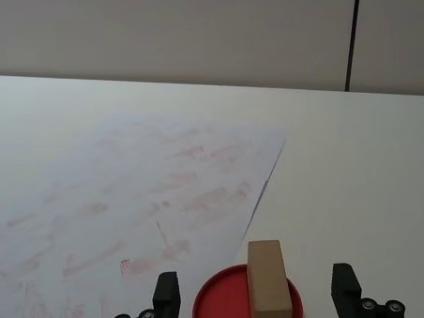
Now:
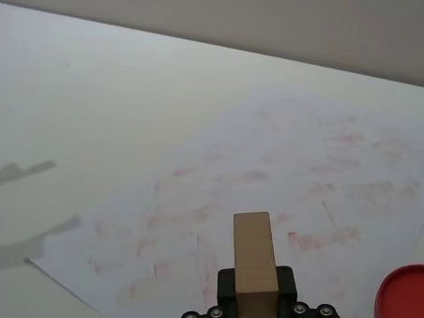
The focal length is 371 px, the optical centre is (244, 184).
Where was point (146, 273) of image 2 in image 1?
out of view
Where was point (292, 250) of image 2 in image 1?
[123, 278]
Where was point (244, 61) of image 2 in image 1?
[93, 90]
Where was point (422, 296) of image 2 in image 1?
[239, 294]
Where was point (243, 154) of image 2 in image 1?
[83, 189]
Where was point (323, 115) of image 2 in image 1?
[165, 133]
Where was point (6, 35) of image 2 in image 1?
out of view
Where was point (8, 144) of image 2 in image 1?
out of view
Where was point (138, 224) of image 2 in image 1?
out of view
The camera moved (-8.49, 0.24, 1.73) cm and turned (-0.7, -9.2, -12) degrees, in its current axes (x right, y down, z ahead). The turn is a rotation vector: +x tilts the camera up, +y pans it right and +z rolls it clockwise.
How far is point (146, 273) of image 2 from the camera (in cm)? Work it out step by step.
Match in image 1: out of view, so can't triangulate
Estimated depth ≈ 23.2 cm
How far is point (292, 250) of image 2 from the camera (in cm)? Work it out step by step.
Match in image 1: (123, 278)
Lens distortion: small
With the camera's turn undone = (123, 278) rotated by (0.7, 9.2, 12) degrees = (171, 250)
Disparity in x = 171 - 292 = -121 px
Pixels from centre = 171 - 244 = -73 px
Depth = (focal length · move right - pixels from centre · move ahead) / disparity = (371 · (-8.49) - (-73) · 1.73) / (-121) = (-3149.79 - (-126.29)) / (-121) = -3023.5 / (-121) = 25.0 cm
